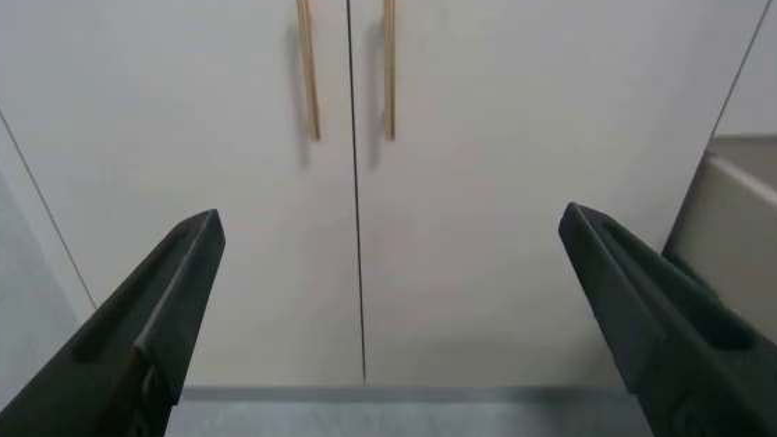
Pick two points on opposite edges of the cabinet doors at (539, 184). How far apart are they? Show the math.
Physical span ≈ 40.8 cm
Endpoints: (359, 182), (688, 187)
Span in the image = √((688 - 359)² + (187 - 182)²) = 329 px
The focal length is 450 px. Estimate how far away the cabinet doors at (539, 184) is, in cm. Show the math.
Depth = focal length × physical span / span in the image = 450 × 40.8 / 329 = 55.8 cm
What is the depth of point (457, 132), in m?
0.524
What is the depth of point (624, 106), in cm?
50.3
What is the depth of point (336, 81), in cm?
49.2
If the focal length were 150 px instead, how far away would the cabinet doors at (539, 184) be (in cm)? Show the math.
Depth = focal length × physical span / span in the image = 150 × 40.8 / 329 = 18.6 cm
